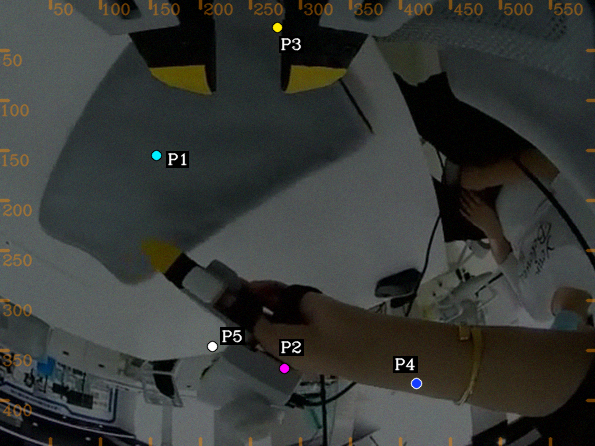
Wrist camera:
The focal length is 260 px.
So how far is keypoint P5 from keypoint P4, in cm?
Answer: approximately 69.6 cm
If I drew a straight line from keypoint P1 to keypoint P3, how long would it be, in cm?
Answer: approximately 15.0 cm
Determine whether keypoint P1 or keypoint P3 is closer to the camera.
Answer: keypoint P3
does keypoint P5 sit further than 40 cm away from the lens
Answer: yes
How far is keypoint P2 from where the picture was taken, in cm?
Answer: approximately 17.5 cm
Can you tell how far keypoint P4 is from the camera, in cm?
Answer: approximately 14.3 cm
